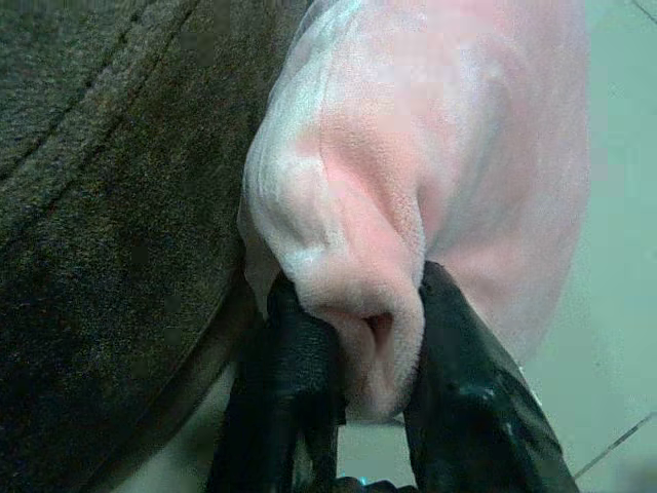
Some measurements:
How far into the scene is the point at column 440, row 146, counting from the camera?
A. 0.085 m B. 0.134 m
A

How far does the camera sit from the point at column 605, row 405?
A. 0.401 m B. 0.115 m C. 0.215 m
A

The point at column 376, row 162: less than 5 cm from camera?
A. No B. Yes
A

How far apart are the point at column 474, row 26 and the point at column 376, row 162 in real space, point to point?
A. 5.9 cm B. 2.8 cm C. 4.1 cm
A

